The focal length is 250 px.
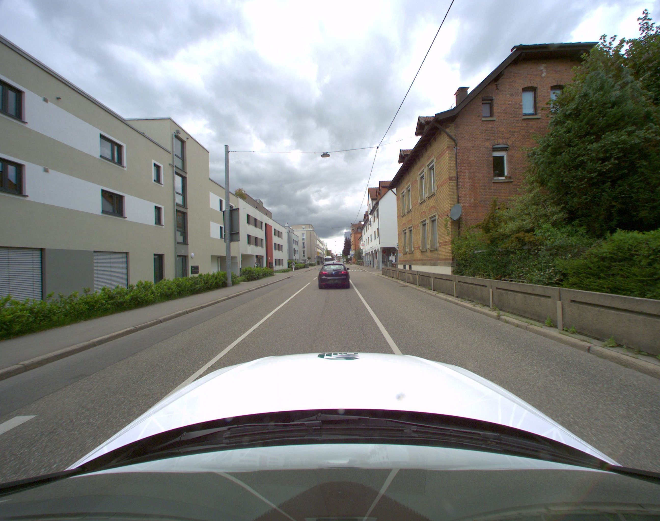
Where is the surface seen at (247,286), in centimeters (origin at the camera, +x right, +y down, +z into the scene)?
(-566, 175, 1603)

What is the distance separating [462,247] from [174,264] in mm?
19065

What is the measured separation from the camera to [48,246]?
10293mm

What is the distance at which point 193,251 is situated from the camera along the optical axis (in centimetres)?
2063

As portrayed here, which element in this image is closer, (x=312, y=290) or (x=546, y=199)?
(x=546, y=199)

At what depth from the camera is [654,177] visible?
5.81 m

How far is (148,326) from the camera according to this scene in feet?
21.5

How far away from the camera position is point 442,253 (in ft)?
46.1

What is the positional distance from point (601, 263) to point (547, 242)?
4.25 ft

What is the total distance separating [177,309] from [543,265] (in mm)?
11393

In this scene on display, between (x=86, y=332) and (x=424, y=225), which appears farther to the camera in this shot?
(x=424, y=225)

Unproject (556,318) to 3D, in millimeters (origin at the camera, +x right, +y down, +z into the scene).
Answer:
(4351, 1149, 4839)

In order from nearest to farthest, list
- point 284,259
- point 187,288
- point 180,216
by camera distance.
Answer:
point 187,288 → point 180,216 → point 284,259

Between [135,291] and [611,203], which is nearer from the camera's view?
[611,203]

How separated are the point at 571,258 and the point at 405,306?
450 centimetres

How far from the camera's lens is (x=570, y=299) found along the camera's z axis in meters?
4.60

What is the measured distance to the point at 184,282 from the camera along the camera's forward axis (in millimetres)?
11547

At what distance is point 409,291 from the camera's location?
39.4ft

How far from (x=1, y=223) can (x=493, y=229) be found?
18443 mm

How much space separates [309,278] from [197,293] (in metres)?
11.0

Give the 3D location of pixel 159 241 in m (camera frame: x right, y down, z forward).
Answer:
(-11.87, -1.16, 16.73)

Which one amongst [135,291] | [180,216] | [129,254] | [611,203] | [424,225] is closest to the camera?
[611,203]

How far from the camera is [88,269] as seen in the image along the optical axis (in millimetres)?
11911
